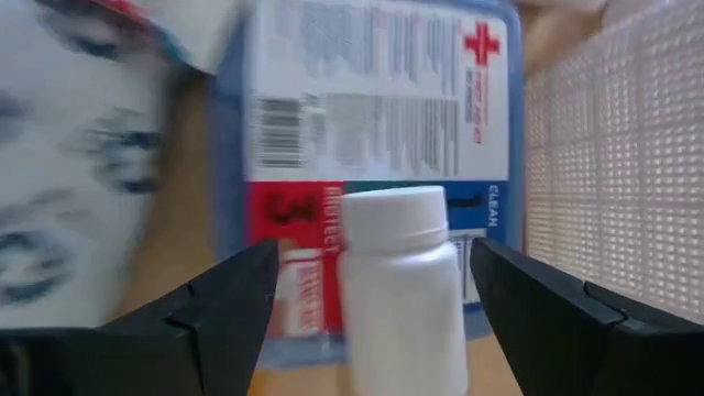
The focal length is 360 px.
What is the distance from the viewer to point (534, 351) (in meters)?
0.078

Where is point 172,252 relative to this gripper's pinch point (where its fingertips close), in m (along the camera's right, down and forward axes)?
(-0.089, 0.006, 0.049)

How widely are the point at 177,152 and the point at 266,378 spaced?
0.116 meters

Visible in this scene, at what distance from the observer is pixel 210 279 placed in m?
0.076

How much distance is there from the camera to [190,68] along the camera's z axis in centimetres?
15.2

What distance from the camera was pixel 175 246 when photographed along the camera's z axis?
0.158 meters

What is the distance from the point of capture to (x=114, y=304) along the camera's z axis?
14.8 cm

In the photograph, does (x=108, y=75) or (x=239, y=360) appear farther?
(x=108, y=75)

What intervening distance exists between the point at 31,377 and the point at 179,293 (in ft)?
0.113

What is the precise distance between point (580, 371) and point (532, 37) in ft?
0.653

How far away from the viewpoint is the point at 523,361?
0.269ft

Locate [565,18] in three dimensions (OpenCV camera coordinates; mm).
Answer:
(130, -108, 212)

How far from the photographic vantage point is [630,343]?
55mm

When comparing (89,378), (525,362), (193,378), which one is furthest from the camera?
(525,362)

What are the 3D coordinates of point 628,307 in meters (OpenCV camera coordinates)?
(0.051, 0.020, 0.065)

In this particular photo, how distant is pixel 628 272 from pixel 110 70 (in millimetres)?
266

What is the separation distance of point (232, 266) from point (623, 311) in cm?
7.9

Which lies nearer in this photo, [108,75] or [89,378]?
[89,378]

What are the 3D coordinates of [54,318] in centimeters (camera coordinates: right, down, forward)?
(-12.0, 4.9, 14.4)

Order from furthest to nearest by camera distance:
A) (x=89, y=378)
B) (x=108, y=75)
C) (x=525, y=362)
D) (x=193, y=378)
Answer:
(x=108, y=75)
(x=525, y=362)
(x=193, y=378)
(x=89, y=378)

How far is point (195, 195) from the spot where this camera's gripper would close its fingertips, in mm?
96

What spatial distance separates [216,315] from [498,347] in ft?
0.640

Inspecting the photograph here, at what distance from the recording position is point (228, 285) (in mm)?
73

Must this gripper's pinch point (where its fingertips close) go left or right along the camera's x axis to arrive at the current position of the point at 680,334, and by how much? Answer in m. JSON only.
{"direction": "right", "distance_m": 0.034}

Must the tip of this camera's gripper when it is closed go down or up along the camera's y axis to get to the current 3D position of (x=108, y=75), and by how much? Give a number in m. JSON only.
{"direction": "up", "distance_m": 0.068}

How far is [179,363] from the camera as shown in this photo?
0.178 feet

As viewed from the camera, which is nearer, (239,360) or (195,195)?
(239,360)
